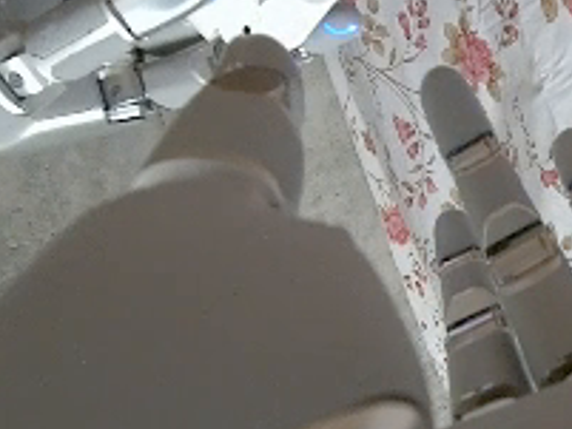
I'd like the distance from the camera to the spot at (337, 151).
97.9 cm.
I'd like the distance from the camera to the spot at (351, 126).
94.1 cm.
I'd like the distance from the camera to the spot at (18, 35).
23.6 cm.
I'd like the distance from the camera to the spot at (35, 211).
88.1 cm.
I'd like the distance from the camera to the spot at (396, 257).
94.8 cm.
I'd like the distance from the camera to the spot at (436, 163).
78.6 cm.
